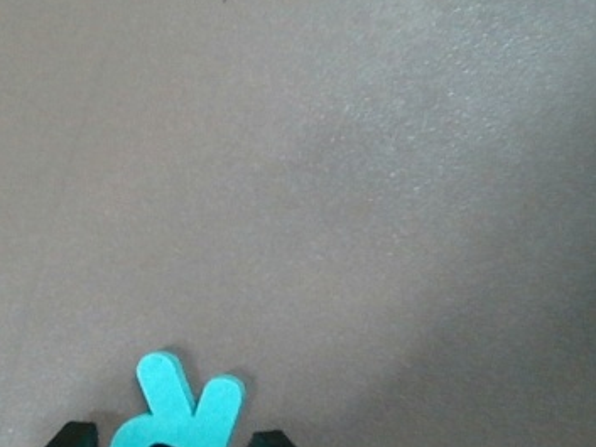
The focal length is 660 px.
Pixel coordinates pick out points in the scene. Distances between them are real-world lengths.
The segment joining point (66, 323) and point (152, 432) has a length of 3.4 cm.
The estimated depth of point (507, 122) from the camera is 16.4 cm.
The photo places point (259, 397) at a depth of 15.2 cm.
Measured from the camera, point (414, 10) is 16.8 cm away.
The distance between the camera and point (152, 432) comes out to 14.4 cm.
